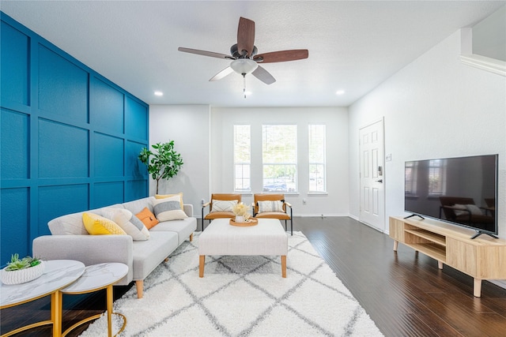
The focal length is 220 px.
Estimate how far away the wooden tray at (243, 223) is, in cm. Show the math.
Edges: (229, 223), (258, 222)
Physical size: about 38.6 cm
Size in pixels = sqrt((258 - 229)^2 + (223 - 222)^2) = 29 px
Distance from the camera = focal length * physical size / size in pixels = 220 * 38.6 / 29 = 292.8 cm
